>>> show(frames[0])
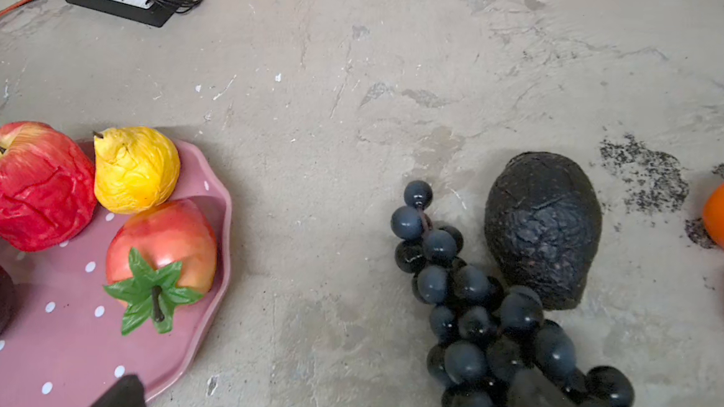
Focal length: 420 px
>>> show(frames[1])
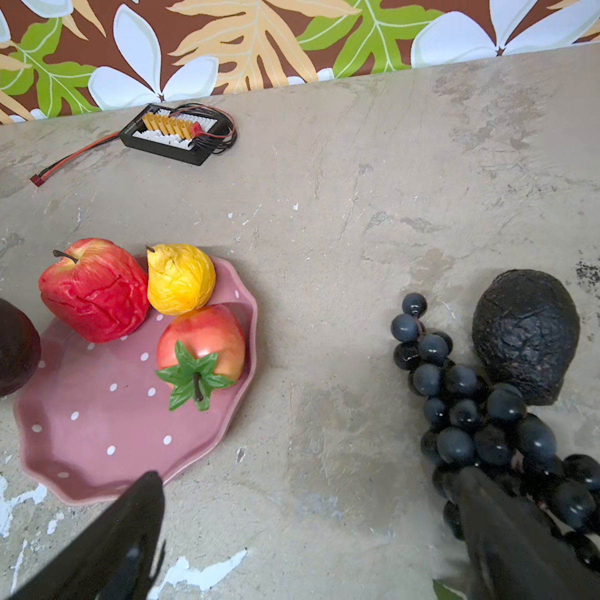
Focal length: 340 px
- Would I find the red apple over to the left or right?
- Left.
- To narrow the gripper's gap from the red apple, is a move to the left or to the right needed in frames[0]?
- Left.
